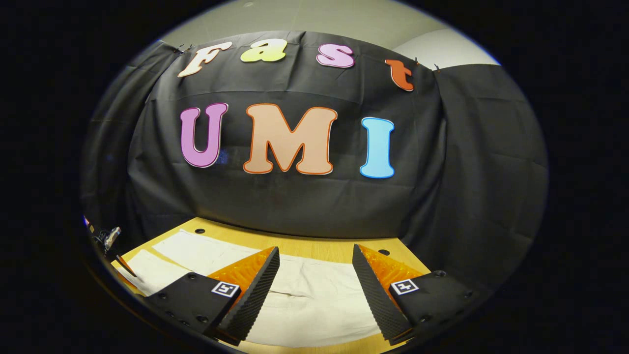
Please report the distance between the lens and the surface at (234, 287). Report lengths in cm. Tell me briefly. Somewhere near 6.4 centimeters.
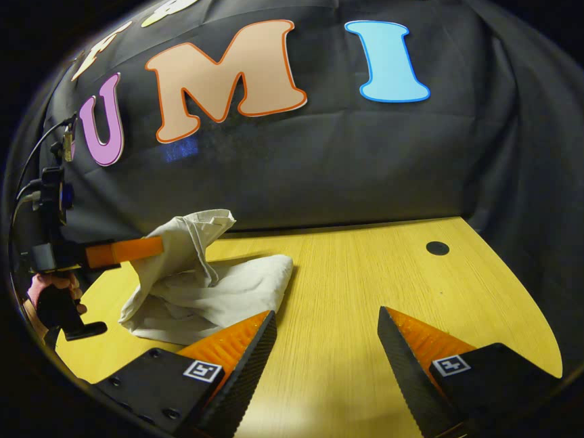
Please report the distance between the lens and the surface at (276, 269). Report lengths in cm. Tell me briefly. Somewhere near 37.1 centimeters.
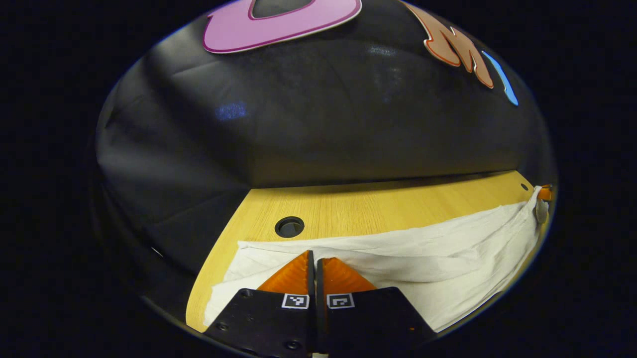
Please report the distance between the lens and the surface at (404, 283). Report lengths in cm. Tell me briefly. Somewhere near 13.2 centimeters.
